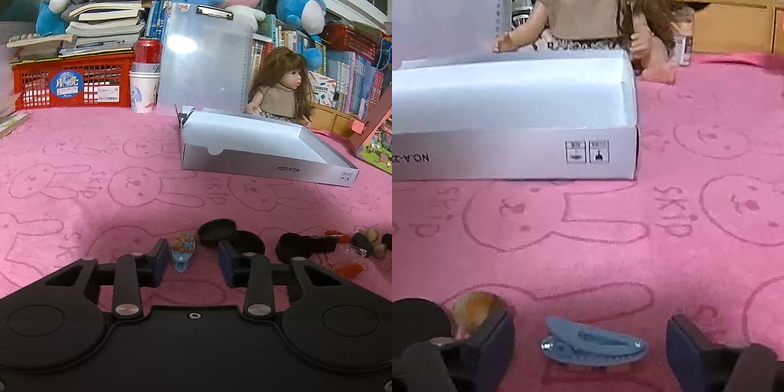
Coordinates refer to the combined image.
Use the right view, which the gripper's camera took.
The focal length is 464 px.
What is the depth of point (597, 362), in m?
0.16
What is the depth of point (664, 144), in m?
0.34
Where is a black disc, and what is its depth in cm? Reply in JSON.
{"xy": [414, 327], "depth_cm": 17.2}
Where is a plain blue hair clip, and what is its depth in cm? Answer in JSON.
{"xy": [594, 349], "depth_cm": 16.2}
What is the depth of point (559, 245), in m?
0.23
